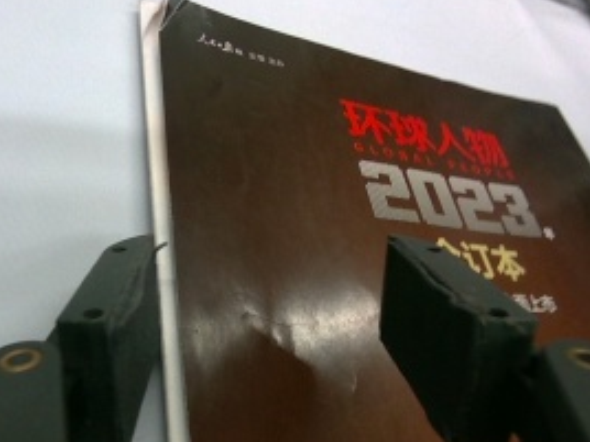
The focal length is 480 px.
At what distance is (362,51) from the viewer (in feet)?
0.687

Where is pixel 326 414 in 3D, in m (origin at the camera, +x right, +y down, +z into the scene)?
(0.007, 0.045, 0.110)

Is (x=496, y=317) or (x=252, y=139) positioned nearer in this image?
(x=496, y=317)

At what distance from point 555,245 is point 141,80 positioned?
163 millimetres

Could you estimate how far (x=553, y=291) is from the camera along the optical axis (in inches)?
7.03

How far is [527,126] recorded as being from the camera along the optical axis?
0.239 meters

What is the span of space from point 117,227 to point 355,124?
0.096 meters

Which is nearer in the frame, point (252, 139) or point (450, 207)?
point (252, 139)

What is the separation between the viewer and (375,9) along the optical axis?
0.777 feet

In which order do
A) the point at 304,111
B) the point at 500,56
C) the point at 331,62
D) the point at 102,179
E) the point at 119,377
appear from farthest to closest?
the point at 500,56, the point at 331,62, the point at 304,111, the point at 102,179, the point at 119,377

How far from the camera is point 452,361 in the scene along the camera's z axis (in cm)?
7.6

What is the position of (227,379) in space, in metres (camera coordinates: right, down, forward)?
(-0.015, 0.035, 0.102)

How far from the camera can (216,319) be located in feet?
0.356

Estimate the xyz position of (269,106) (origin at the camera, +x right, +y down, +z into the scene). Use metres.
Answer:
(-0.009, -0.037, 0.157)

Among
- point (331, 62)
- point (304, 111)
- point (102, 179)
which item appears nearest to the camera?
point (102, 179)

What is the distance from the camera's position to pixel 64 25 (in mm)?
138

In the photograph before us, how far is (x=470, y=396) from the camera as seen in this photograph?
0.072m

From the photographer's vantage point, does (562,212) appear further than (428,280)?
Yes

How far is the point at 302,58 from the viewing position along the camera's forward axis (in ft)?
0.592

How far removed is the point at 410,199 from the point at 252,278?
72mm

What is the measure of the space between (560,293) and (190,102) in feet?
0.470
